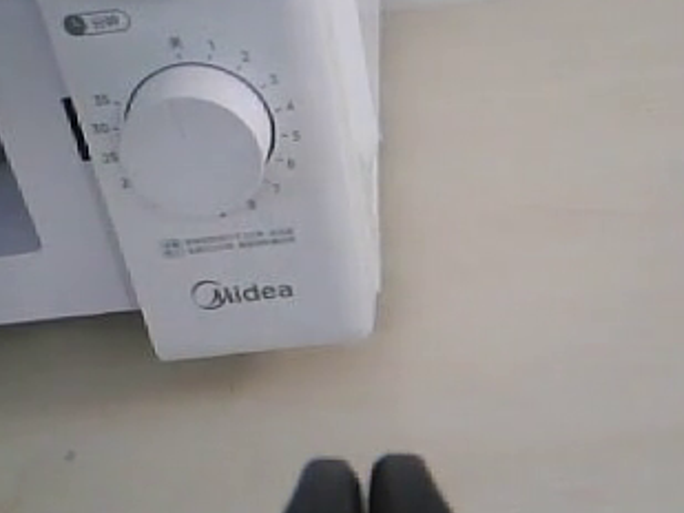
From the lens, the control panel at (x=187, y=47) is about 324 mm away.
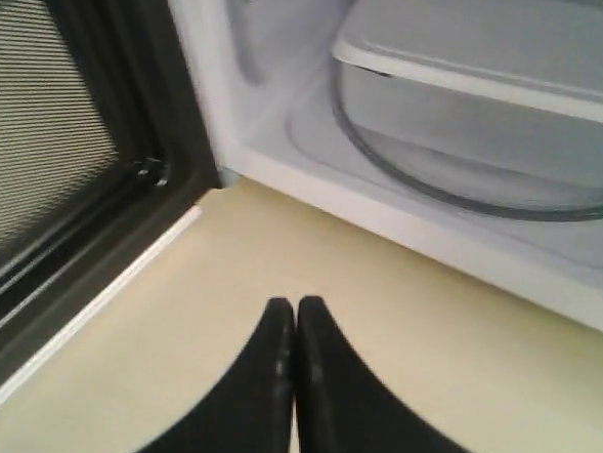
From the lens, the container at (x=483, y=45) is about 290 mm away.
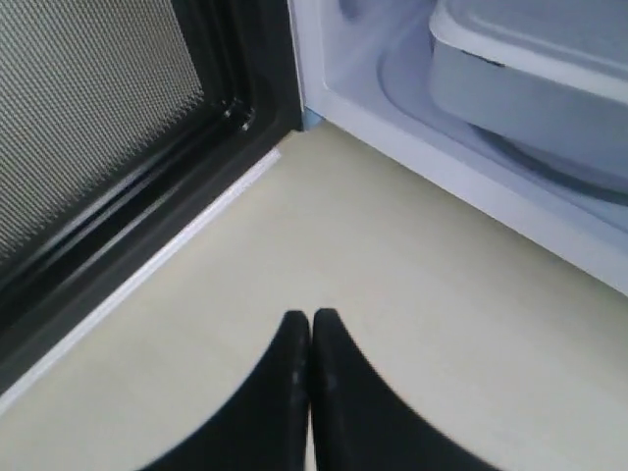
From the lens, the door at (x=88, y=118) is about 231 mm away.
